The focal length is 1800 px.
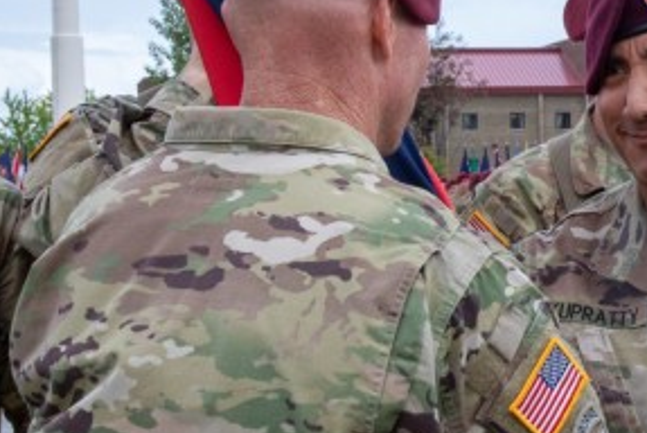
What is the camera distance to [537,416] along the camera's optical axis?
2.20m

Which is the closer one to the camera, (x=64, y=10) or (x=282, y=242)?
(x=282, y=242)

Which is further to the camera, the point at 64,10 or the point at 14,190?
the point at 64,10

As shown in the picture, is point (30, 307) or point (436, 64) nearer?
point (30, 307)

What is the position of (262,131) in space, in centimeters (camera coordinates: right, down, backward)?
(-8, -11, -237)

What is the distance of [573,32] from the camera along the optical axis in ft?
18.0

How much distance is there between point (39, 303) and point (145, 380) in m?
0.28

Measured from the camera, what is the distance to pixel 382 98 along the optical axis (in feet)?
8.06

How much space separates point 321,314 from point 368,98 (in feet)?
1.22

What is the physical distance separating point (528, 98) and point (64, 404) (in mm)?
68941

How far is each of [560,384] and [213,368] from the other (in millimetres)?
437

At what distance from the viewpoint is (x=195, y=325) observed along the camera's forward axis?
2215 mm

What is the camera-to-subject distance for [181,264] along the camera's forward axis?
2.28 meters

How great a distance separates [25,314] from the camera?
96.4 inches

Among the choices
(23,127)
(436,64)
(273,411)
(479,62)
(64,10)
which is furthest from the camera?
(479,62)

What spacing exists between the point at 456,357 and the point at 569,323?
122 centimetres

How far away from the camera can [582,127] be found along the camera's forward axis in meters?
5.12

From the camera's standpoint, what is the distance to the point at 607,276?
3.38 meters

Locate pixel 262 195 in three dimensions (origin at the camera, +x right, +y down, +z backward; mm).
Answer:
(-77, -27, -2309)

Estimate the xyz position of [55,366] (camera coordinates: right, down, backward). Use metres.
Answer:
(-0.34, 0.19, -2.32)

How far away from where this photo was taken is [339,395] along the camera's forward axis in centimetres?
216

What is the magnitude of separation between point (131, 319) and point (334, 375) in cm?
28

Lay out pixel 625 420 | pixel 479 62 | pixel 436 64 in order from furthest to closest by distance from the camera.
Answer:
pixel 479 62
pixel 436 64
pixel 625 420
